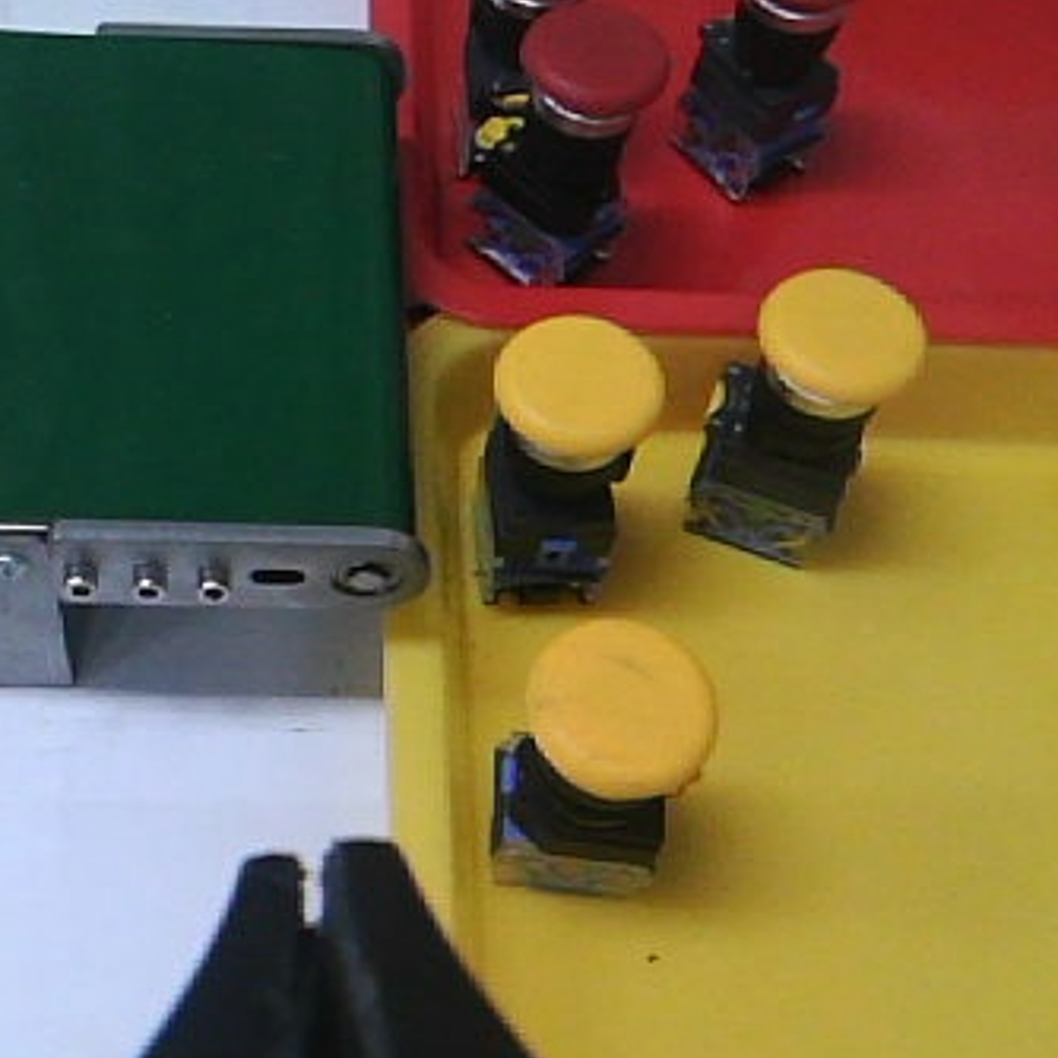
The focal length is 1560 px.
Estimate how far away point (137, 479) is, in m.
0.332
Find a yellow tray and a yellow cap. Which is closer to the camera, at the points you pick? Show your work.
Yellow tray: at (961, 1012), depth: about 34.9 cm
Yellow cap: at (622, 707), depth: about 30.3 cm
Depths: 30.3 < 34.9
Closer to the camera: yellow cap
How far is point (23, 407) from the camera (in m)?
0.341
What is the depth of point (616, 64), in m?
0.392
